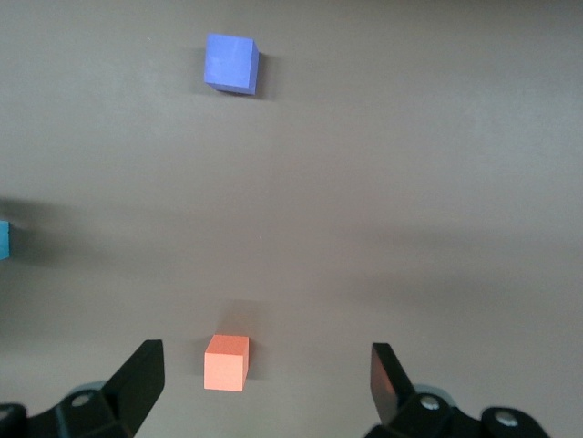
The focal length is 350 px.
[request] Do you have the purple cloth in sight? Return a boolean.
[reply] False
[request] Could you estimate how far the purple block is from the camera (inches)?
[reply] I'd say 17.8 inches.
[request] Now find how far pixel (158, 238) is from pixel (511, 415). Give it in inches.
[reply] Close to 21.4 inches.
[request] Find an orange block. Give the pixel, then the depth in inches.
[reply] (226, 362), 21.4 inches
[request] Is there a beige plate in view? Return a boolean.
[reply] False
